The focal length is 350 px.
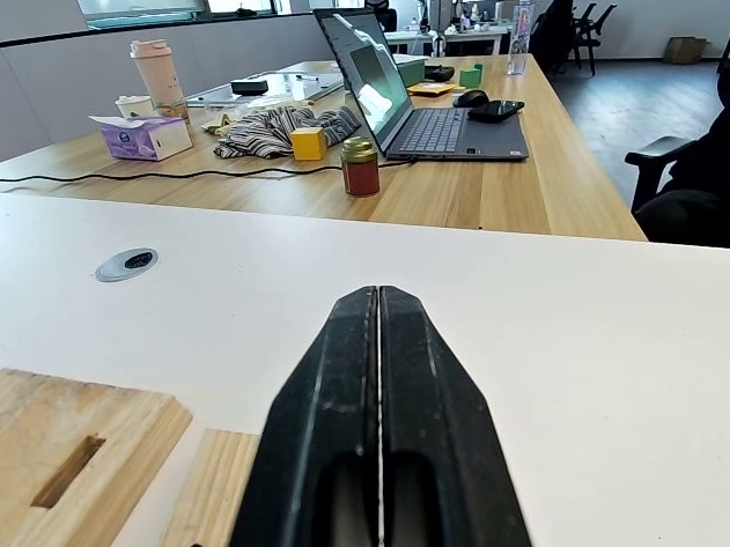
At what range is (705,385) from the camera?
210 mm

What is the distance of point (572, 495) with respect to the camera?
0.168 meters

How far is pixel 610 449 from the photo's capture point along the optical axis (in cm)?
18.4

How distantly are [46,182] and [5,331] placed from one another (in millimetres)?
482

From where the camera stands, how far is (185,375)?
25.1 centimetres

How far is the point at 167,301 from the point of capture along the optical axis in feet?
1.061

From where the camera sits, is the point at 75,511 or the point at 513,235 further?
the point at 513,235

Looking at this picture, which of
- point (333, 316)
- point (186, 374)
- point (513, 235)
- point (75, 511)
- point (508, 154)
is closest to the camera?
point (333, 316)

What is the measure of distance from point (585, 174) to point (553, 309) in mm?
343

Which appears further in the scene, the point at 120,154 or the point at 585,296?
the point at 120,154

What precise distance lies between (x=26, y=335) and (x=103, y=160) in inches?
22.11

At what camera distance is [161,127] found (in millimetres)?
709

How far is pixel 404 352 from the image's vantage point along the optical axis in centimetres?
6.6

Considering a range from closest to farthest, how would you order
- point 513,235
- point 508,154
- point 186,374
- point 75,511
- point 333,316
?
1. point 333,316
2. point 75,511
3. point 186,374
4. point 513,235
5. point 508,154

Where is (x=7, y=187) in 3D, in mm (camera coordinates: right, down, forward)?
(-637, -152, 635)

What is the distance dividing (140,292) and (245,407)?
0.190 meters

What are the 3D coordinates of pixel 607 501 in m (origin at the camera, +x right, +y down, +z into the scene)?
(0.118, 0.111, 0.164)

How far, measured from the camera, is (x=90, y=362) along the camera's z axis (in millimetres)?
268

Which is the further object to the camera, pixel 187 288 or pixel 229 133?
pixel 229 133

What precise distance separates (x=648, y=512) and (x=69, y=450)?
284 millimetres

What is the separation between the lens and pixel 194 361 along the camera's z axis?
0.262 meters

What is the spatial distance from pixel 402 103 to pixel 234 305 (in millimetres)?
651

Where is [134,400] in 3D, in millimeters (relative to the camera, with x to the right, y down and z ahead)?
(-130, 72, 199)
